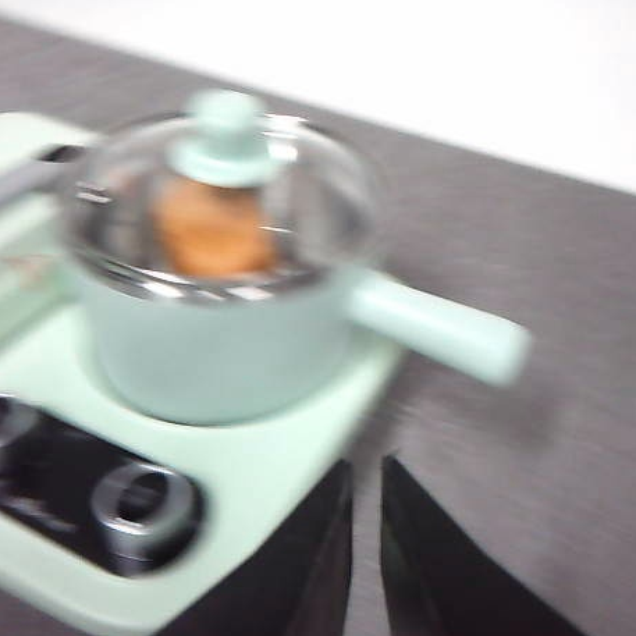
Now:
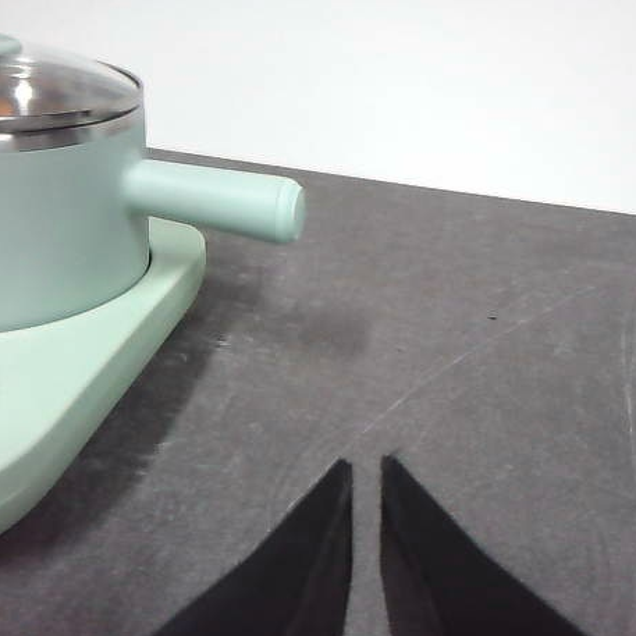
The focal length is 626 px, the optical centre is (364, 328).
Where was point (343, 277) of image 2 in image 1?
[544, 333]
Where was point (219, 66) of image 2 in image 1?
[453, 47]
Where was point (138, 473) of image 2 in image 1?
hidden
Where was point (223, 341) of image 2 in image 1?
[411, 407]
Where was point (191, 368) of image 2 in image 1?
[382, 437]
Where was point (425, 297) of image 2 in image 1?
[631, 375]
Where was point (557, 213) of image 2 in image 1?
out of view
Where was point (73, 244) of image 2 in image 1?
[299, 358]
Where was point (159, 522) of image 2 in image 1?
hidden
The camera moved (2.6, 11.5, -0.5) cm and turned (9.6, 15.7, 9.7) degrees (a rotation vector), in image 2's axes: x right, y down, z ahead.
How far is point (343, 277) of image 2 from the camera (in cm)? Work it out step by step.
Match in image 1: (544, 333)
Lens distortion: small
Corrected for the turn = (544, 333) rotated by (-9.6, -15.7, -9.7) degrees = (376, 421)
Shift in y = 421 − 277 = 144 px
Pixels from centre = 421 − 328 = 93 px
Depth = (focal length × move down − pixels from centre × move ahead) ÷ shift = (626 × 11.5 − 93 × (-0.5)) ÷ 144 = (7199 − (-46.5)) ÷ 144 = 7245.5 ÷ 144 = 50.3 cm
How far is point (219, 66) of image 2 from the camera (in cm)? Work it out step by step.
Match in image 1: (453, 47)
Lens distortion: small
Corrected for the turn = (453, 47) rotated by (-9.6, -15.7, -9.7) degrees = (243, 168)
Shift in y = 168 − 66 = 102 px
Pixels from centre = 168 − 328 = -160 px
Depth = (focal length × move down − pixels from centre × move ahead) ÷ shift = (626 × 11.5 − (-160) × (-0.5)) ÷ 102 = (7199 − 80) ÷ 102 = 7119 ÷ 102 = 69.8 cm
